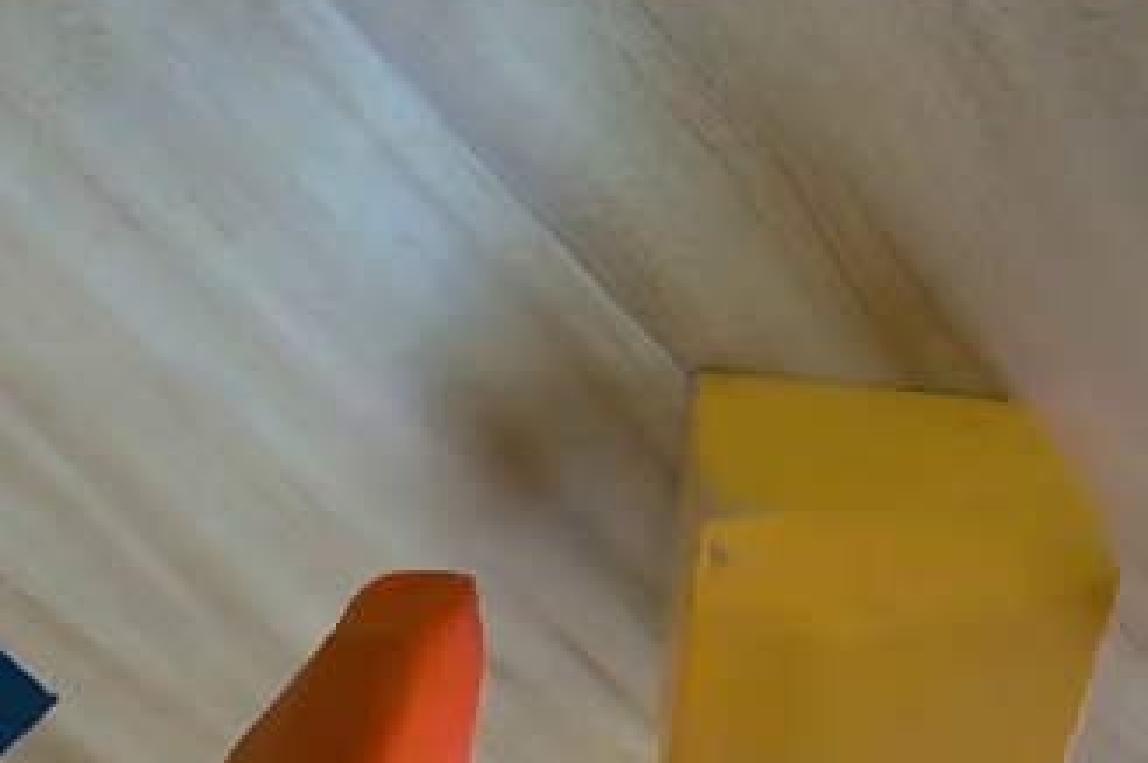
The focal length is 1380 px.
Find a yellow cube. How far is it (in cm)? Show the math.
Pixel: (869, 617)
Opposite edges: (674, 604), (1099, 645)
Span in pixels = √((1099 − 674)² + (645 − 604)²) = 427 px
Physical span ≈ 4.1 cm
Depth = focal length × physical span / span in pixels = 1380 × 4.1 / 427 = 13.3 cm
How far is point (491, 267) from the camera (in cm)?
15.0
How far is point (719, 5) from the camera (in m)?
0.140
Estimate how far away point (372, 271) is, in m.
0.150
